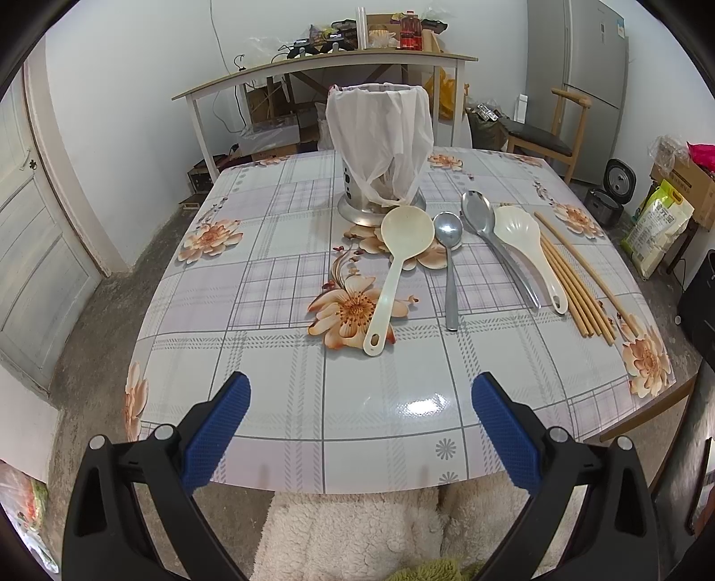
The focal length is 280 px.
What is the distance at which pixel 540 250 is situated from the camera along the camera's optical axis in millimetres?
264

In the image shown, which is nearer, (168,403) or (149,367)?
(168,403)

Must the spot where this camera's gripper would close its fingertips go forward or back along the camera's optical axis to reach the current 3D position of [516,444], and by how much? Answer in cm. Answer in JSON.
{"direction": "back", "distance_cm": 6.5}

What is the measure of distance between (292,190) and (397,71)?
1650 mm

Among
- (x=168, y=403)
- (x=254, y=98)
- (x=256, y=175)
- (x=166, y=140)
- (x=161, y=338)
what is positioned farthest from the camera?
(x=254, y=98)

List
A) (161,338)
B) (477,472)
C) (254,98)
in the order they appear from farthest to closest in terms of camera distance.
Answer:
(254,98), (161,338), (477,472)

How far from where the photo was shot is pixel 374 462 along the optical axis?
0.160 metres

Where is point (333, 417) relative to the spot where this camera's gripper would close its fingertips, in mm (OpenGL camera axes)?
(-17, -48, -52)

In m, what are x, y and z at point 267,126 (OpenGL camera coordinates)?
(-0.450, 0.868, -1.115)

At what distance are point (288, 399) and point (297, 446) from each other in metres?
0.038

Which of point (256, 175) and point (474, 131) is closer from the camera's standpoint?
point (256, 175)

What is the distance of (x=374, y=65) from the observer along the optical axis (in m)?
1.337

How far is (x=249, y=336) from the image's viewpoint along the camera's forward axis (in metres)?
0.235

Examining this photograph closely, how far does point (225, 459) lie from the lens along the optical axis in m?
0.163

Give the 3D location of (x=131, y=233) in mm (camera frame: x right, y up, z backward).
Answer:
(-1238, 374, -1091)

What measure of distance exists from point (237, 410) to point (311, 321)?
0.494 ft

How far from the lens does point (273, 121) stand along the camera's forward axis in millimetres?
1177

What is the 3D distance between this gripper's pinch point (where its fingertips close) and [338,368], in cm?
8.2

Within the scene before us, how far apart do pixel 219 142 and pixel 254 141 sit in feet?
3.453

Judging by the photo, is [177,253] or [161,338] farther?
[177,253]

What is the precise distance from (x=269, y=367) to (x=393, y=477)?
129mm

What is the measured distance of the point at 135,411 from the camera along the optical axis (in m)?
0.185

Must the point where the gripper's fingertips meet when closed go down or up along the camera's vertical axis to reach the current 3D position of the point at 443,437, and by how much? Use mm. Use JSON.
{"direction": "down", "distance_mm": 59}

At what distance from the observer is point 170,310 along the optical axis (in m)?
0.265

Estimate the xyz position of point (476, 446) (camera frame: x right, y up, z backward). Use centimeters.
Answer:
(8.2, -10.0, -15.9)

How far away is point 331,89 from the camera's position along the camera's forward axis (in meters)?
0.242

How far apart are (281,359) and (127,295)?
1306 mm
